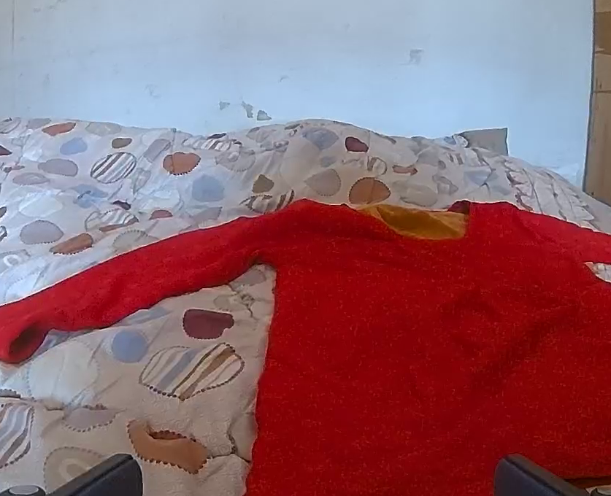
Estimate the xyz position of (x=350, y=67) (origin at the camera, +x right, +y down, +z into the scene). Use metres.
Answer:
(0.137, -0.578, 1.672)

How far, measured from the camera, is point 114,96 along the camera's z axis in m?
1.72

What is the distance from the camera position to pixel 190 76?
66.93 inches

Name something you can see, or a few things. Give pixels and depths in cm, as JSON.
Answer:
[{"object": "patterned quilt", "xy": [35, 277], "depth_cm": 58.4}, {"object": "red sweater", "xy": [429, 365], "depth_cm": 37.6}]

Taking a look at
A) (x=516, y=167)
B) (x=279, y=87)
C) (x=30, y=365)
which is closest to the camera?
(x=30, y=365)

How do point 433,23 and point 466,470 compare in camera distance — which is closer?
point 466,470

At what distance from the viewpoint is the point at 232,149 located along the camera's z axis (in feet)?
2.88

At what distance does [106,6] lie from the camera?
1.64 metres

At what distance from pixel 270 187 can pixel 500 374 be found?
56.1 cm

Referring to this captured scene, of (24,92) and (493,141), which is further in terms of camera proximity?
(24,92)

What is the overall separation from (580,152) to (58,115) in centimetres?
179.7

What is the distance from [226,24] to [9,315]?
4.649 feet

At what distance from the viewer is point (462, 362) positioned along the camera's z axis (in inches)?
14.61

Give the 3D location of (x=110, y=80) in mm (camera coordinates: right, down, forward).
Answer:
(-650, -579, 1706)

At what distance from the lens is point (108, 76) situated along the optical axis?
1704mm

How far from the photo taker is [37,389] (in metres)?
0.40

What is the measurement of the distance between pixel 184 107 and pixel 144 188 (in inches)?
38.92

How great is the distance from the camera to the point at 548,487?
0.10 meters
